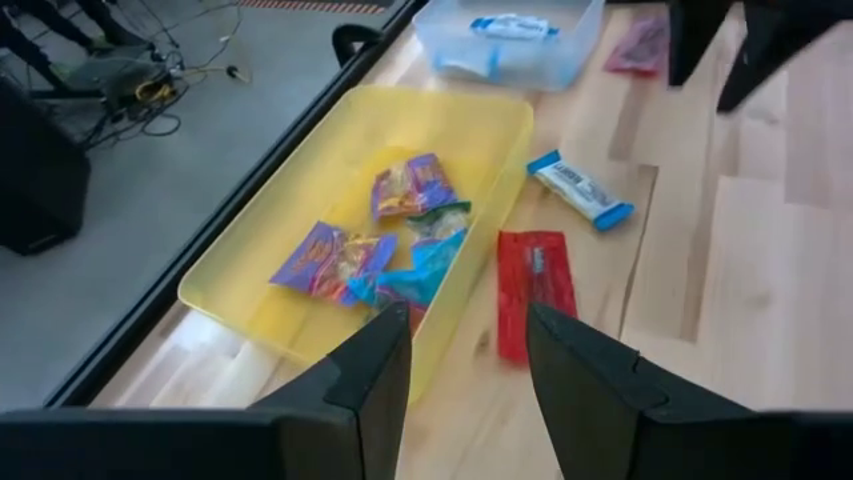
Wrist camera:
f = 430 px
1. Which way must the red packet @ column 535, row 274 move to reach the yellow bin @ column 387, row 124, left or right?
left
2. To get to the yellow bin @ column 387, row 124, does the red packet need to travel up or down in the frame?
up
3. If the gripper moves 0.2 meters straight forward, do its fingertips overshoot the position level with the yellow bin @ column 387, row 124?
no
